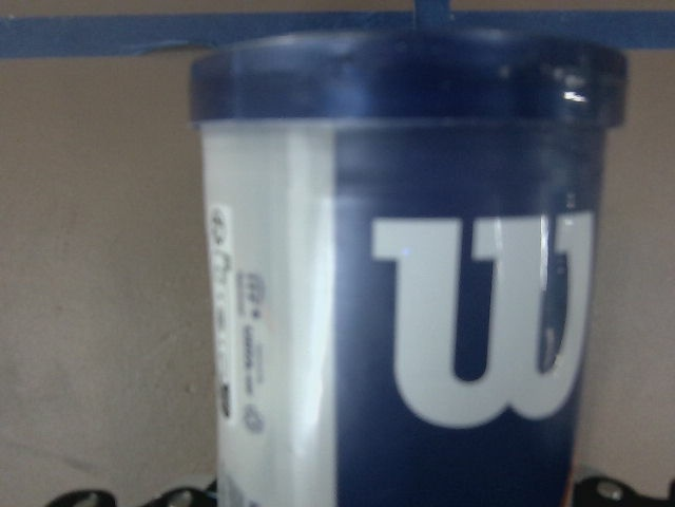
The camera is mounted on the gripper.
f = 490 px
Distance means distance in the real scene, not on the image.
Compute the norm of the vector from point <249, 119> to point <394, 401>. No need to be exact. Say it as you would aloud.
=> four centimetres
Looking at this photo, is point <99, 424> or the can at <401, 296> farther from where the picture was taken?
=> point <99, 424>
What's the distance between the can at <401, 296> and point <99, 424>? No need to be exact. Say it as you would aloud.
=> thirteen centimetres
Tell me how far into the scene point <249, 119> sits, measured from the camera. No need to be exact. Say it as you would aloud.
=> six centimetres
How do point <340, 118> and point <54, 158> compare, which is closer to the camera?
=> point <340, 118>
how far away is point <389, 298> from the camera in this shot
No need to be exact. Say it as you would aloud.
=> six centimetres
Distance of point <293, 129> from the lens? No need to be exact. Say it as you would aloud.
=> six centimetres
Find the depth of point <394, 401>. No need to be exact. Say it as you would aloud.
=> seven centimetres
